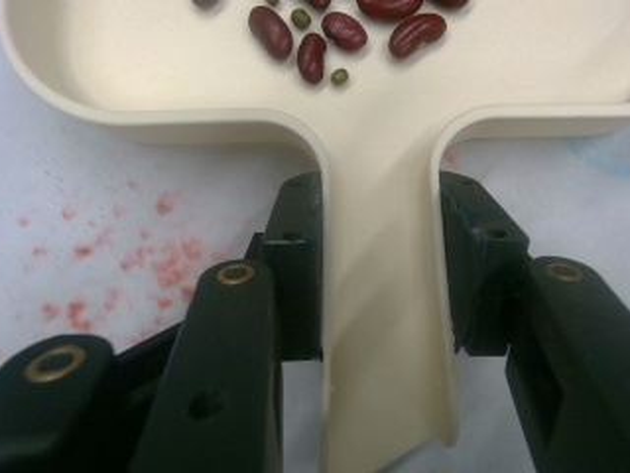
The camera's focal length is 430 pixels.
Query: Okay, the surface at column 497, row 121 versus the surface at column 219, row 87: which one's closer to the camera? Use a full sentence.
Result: In the depth comparison of the surface at column 497, row 121 and the surface at column 219, row 87, the closer one is the surface at column 497, row 121.
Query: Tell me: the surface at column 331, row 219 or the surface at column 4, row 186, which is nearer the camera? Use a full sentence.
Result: Looking at the surface at column 331, row 219 and the surface at column 4, row 186, what sits nearer the lens is the surface at column 331, row 219.
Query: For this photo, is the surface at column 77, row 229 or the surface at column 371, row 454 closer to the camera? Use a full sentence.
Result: Of the two, the surface at column 77, row 229 and the surface at column 371, row 454, the one nearest the camera is the surface at column 371, row 454.
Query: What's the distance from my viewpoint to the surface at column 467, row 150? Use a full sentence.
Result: The distance from the camera to the surface at column 467, row 150 is 0.103m.
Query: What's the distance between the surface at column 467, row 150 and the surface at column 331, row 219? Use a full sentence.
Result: The segment joining the surface at column 467, row 150 and the surface at column 331, row 219 has a length of 0.038m.
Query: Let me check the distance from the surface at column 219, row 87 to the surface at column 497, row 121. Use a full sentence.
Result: The actual distance between the surface at column 219, row 87 and the surface at column 497, row 121 is close to 0.066m.
